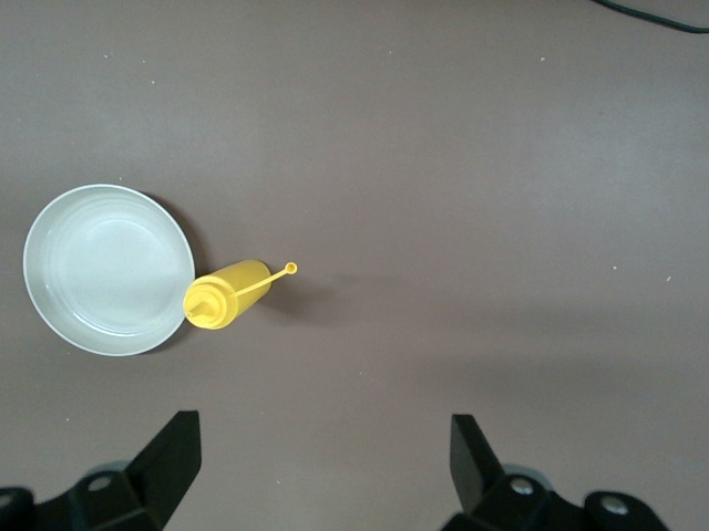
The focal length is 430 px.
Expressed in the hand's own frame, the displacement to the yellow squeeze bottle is 10 centimetres to the left, 1 centimetre up and 20 centimetres forward.
